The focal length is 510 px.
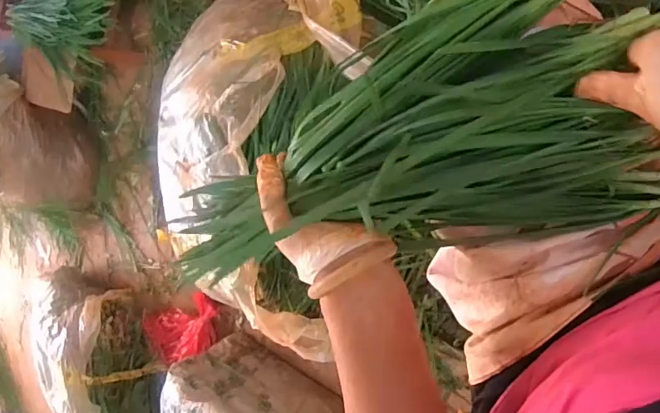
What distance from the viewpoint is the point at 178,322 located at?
1297mm

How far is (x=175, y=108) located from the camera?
855 mm

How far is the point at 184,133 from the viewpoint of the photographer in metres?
0.84

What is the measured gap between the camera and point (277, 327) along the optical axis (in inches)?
31.88

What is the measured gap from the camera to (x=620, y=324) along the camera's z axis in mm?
303

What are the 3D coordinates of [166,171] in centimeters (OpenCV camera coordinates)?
(-31.5, -6.5, 94.2)

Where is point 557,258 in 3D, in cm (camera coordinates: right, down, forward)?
(17.0, 3.9, 35.5)

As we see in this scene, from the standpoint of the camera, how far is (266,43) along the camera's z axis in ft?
2.50

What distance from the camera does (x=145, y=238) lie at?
1415 millimetres

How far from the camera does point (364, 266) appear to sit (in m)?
0.38

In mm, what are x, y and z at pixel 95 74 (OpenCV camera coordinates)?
(-613, -323, 1171)

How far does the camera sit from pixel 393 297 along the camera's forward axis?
373mm
